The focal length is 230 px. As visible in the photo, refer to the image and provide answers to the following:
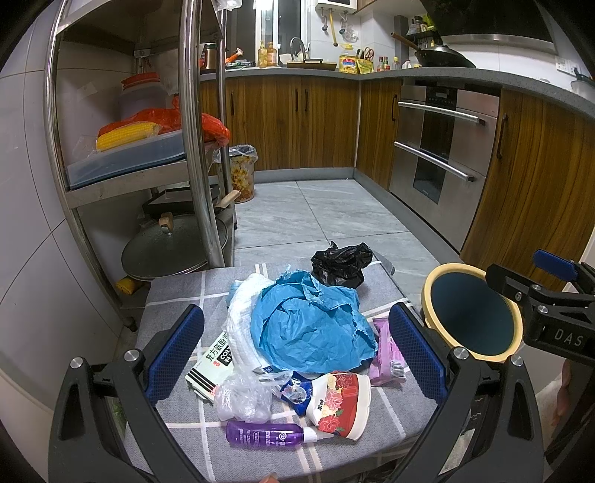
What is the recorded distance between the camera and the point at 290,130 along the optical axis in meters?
1.363

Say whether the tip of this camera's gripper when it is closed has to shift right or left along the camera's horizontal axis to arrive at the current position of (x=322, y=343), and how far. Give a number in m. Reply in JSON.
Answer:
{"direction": "right", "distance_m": 0.037}

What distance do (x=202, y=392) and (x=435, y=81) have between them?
1193mm

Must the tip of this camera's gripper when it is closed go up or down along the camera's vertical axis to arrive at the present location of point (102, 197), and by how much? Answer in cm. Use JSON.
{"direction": "up", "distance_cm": 12.7}

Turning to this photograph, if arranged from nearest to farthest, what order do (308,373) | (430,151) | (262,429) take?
1. (262,429)
2. (308,373)
3. (430,151)

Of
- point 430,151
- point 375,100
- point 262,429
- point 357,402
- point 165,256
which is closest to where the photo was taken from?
point 262,429

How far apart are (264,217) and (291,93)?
827 mm

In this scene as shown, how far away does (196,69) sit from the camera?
0.270 m

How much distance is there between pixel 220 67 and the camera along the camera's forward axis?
646mm

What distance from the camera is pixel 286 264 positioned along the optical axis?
19.50 inches

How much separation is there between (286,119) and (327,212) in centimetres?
67.8

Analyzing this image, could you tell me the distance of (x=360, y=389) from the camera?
0.236m

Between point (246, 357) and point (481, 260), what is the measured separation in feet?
2.605

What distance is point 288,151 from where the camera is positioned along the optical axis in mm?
1447

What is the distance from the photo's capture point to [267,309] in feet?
1.039

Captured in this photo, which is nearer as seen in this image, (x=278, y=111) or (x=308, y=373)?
(x=308, y=373)

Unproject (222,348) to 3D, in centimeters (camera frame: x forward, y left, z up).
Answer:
(29.6, 10.5, -15.2)

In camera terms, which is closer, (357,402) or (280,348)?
(357,402)

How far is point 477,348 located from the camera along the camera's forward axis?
38.4cm

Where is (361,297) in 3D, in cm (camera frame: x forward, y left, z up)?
(41.5, -12.6, -10.1)

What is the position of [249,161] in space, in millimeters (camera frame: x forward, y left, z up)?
(1195, 251, 454)

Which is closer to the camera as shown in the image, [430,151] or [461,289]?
[461,289]

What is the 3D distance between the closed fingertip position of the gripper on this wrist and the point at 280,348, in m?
0.176

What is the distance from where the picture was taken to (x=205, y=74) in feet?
3.378

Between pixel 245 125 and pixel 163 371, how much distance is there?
148.7cm

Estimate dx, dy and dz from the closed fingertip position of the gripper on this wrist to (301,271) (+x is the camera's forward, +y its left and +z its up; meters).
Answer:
(0.233, -0.010, -0.010)

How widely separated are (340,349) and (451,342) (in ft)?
0.619
